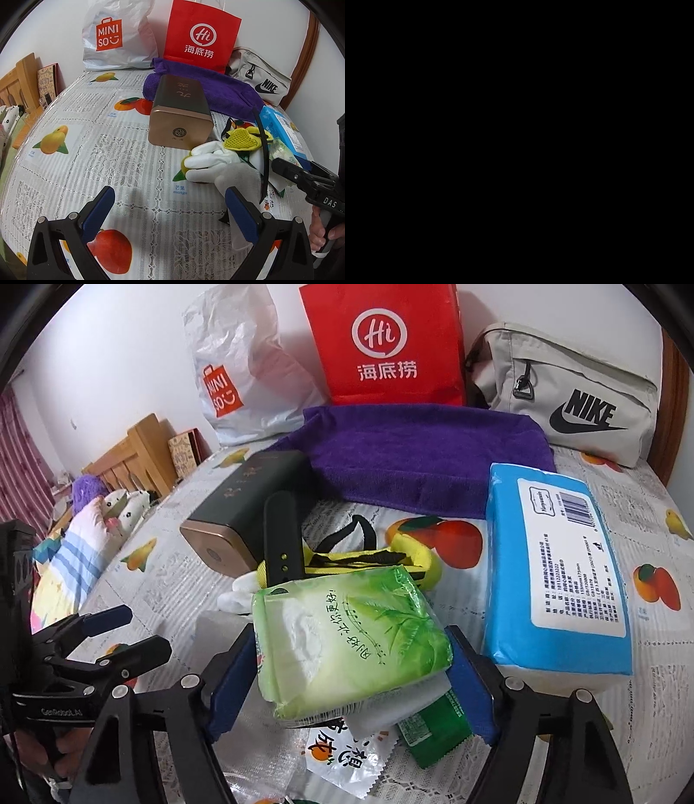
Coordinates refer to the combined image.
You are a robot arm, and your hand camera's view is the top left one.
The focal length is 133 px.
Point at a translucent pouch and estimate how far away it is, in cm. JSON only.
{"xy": [240, 179], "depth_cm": 14.2}
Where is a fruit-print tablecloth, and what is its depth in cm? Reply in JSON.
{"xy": [90, 150], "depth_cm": 16.5}
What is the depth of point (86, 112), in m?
0.209
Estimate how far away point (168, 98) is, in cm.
16.4
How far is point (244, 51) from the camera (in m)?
0.333
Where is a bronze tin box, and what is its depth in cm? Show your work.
Position in the image: (181, 121)
Opposite edges: (152, 107), (212, 118)
Size in the image = sqrt((212 - 152)^2 + (118 - 107)^2) = 61 px
Actual size ≈ 7.4 cm
Depth = focal length * actual size / size in the image = 133 * 7.4 / 61 = 16.1 cm
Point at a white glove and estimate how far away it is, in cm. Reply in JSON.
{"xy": [207, 161], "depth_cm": 16.7}
